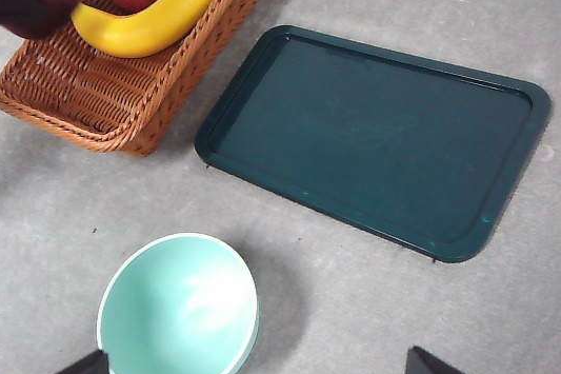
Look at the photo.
The basket sits 50.3 cm from the camera.
The Euclidean distance from the teal bowl at column 177, row 315 to the dark green tray at column 376, row 139 measures 22.1 cm.
Lengthwise, the dark green tray comes in at around 27.2 cm.
